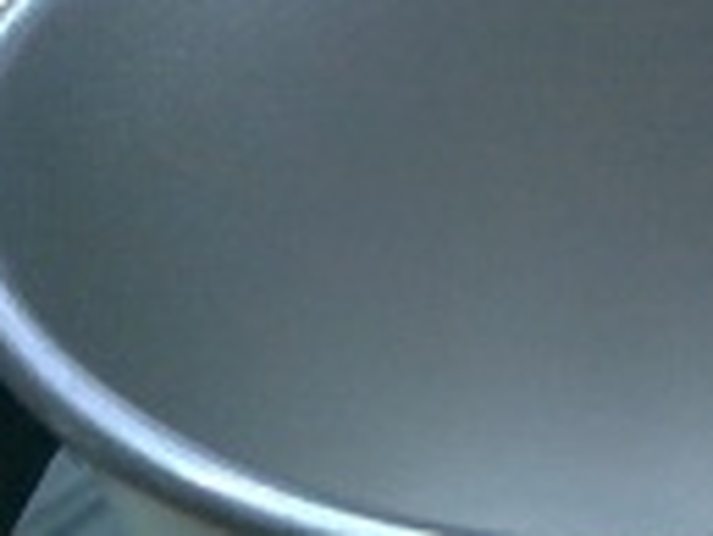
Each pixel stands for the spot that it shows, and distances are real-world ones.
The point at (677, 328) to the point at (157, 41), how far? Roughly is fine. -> ~2 inches
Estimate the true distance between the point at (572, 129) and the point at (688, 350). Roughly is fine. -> Roughly 1 inch in a straight line.
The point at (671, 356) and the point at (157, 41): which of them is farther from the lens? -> The point at (671, 356), I'd say.
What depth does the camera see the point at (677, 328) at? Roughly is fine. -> Close to 4 inches.
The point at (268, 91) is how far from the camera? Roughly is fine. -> Looks like 4 inches.
